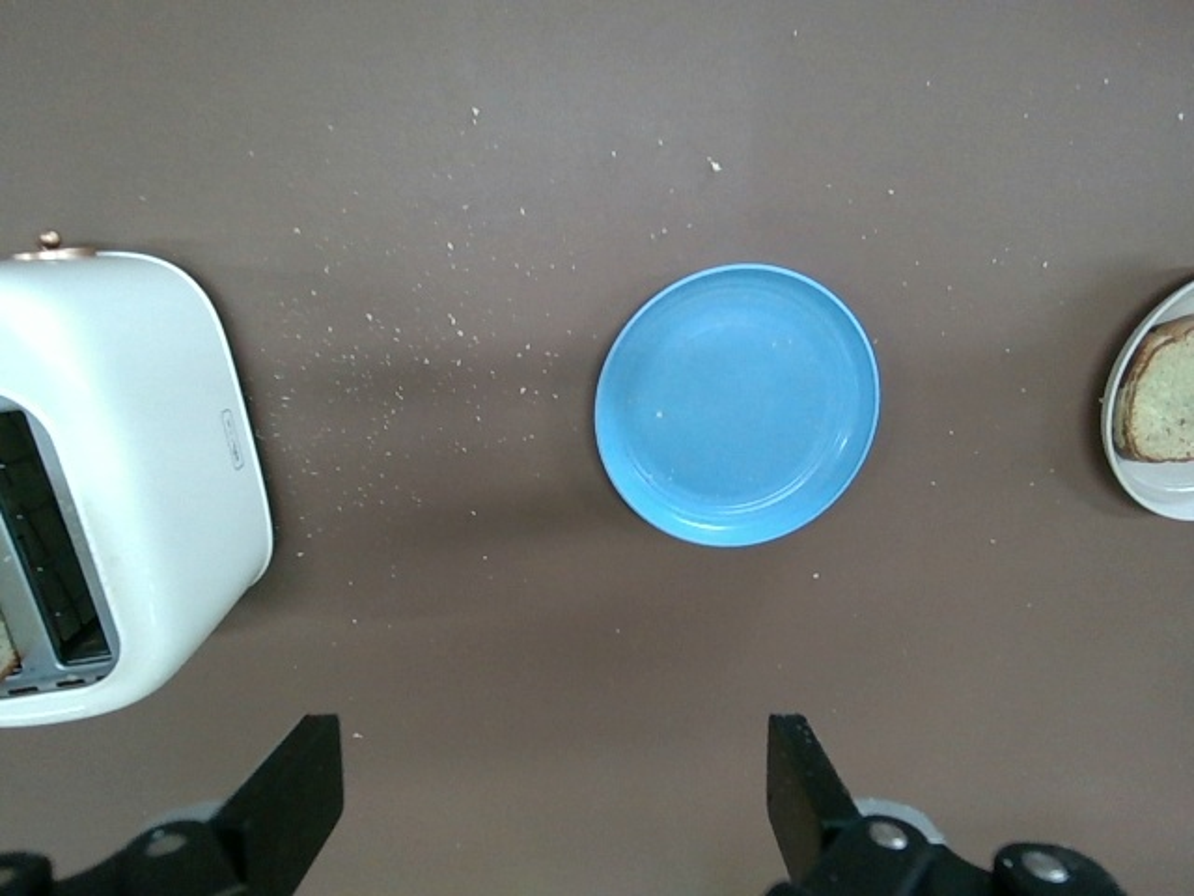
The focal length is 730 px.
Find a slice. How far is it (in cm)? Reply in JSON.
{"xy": [1153, 402], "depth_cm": 52.1}
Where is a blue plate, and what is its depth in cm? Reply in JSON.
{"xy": [739, 381], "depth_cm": 50.7}
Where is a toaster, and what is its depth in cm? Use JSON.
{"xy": [135, 508], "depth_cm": 33.8}
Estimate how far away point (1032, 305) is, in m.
0.521
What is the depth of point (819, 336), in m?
0.498
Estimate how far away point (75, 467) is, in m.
0.321
